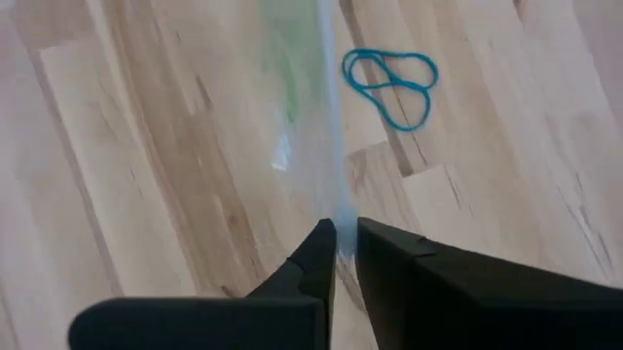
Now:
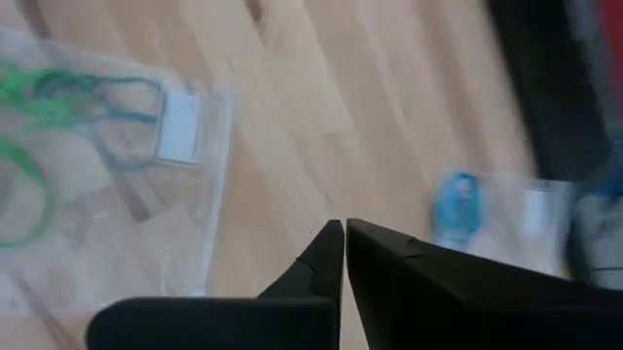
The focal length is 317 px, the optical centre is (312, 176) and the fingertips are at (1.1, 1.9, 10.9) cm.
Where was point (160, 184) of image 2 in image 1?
[424, 145]
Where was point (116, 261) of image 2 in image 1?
[383, 207]
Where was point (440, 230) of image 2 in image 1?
out of view
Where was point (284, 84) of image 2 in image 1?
[541, 61]
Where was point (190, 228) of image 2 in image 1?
[446, 189]
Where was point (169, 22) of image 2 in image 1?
[444, 11]
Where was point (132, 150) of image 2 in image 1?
[405, 113]
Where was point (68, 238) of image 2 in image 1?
[350, 182]
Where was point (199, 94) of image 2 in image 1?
[461, 71]
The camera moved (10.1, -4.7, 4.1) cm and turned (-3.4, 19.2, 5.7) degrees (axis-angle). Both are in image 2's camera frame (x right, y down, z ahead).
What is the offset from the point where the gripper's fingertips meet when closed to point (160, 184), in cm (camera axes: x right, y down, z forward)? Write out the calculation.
Same point in image 1: (424, 145)
Lens distortion: small
With the camera's turn undone = (424, 145) rotated by (3.4, -19.2, -5.7) degrees = (310, 123)
Shift in x = 310 - 160 = 150 px
Pixels from centre = 310 - 312 = -2 px
Depth = (focal length · move right - pixels from centre · move ahead) / shift = (317 · 10.1 - (-2) · 4.1) / 150 = (3201.7 - (-8.2)) / 150 = 3209.9 / 150 = 21.4 cm
Right of the camera = (x - centre x) · depth / focal length = (160 - 312) · 21.4 / 317 = -10.3 cm
Down from the camera = (y - centre y) · depth / focal length = (184 - 176) · 21.4 / 317 = 0.5 cm
From the fingertips = (right, down, depth) - fingertips = (-10.3, 0.5, 21.4) - (1.1, 1.9, 10.9) = (-11.4, -1.4, 10.5) cm
Between the fingers? no
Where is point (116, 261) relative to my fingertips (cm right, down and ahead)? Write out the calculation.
Same point in image 1: (383, 207)
Lens distortion: small
With the camera's turn undone = (383, 207) rotated by (3.4, -19.2, -5.7) degrees = (277, 186)
Shift in x = 277 - 116 = 161 px
Pixels from centre = 277 - 312 = -35 px
Depth = (focal length · move right - pixels from centre · move ahead) / shift = (317 · 10.1 - (-35) · 4.1) / 161 = (3201.7 - (-143.5)) / 161 = 3345.2 / 161 = 20.8 cm
Right of the camera ≈ -13.1 cm
Down from the camera ≈ 5.6 cm
From the fingertips = (right, down, depth) - fingertips = (-13.1, 5.6, 20.8) - (1.1, 1.9, 10.9) = (-14.2, 3.7, 9.9) cm
Between the fingers? no
